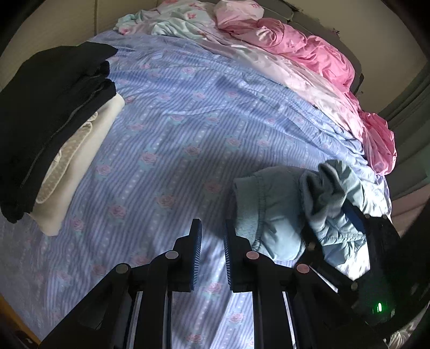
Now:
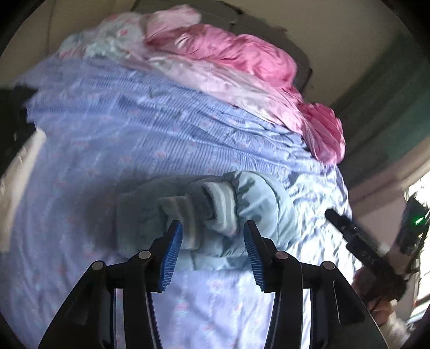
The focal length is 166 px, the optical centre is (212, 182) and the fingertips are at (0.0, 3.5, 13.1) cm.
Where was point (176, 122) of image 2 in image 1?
[274, 113]
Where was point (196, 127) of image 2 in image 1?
[291, 122]
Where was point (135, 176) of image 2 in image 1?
[244, 162]
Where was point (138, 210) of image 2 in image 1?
[258, 197]
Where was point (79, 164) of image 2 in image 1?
[176, 139]
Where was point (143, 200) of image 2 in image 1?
[264, 186]
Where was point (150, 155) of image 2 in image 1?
[255, 142]
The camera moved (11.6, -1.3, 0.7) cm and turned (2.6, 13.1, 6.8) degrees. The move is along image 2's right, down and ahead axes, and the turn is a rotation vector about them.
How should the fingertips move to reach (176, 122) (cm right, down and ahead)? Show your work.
Match in image 1: (274, 113)
Lens distortion: too large to triangulate
Depth ≈ 33.0 cm
Right of the camera ≈ -7.7 cm
Down from the camera ≈ -12.7 cm
From the fingertips = (right, down, depth) - fingertips = (-7.7, -12.7, 33.0) - (0.0, 3.5, 13.1) = (-7.7, -16.2, 19.9) cm
Would closing now pinch that exact spot? no
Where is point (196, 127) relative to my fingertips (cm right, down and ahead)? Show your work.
Match in image 1: (291, 122)
Lens distortion: too large to triangulate
Depth ≈ 34.5 cm
Right of the camera ≈ -3.6 cm
Down from the camera ≈ -11.9 cm
From the fingertips = (right, down, depth) - fingertips = (-3.6, -11.9, 34.5) - (0.0, 3.5, 13.1) = (-3.6, -15.4, 21.4) cm
Would closing now pinch that exact spot? no
